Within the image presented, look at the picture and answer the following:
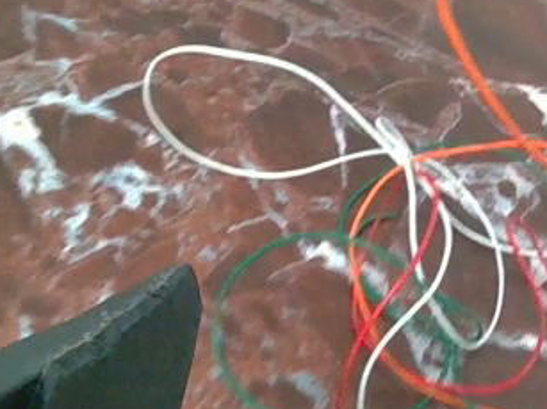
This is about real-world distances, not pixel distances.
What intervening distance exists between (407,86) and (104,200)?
182mm

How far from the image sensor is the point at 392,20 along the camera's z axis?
43.3 cm

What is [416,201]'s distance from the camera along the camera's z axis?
337 mm

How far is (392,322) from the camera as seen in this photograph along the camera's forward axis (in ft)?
0.95

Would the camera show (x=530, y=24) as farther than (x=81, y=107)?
Yes

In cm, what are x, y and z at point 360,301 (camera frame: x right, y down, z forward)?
(3.7, 4.1, 29.4)

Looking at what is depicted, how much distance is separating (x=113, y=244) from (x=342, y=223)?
0.10m

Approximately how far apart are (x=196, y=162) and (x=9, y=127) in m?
0.08

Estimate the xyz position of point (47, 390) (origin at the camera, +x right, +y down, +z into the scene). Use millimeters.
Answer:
(-28, 23, 92)

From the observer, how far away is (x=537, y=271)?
1.055 feet

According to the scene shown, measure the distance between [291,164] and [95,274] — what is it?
0.346ft

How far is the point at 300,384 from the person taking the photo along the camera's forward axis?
266mm

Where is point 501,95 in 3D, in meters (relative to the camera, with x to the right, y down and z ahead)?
(0.137, -0.066, 0.405)

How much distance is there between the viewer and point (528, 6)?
47.9 cm

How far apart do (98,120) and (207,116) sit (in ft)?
0.16

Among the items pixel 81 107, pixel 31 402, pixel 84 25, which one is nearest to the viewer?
pixel 31 402

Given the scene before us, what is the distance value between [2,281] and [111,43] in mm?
147

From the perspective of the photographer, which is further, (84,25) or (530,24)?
(530,24)

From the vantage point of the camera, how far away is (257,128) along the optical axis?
1.147 ft

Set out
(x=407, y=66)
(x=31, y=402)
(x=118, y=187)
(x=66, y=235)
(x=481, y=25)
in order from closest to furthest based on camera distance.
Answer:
(x=31, y=402) → (x=66, y=235) → (x=118, y=187) → (x=407, y=66) → (x=481, y=25)

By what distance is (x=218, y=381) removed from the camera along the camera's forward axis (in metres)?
0.26

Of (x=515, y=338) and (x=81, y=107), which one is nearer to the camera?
(x=515, y=338)

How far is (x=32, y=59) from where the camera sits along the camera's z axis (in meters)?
0.35
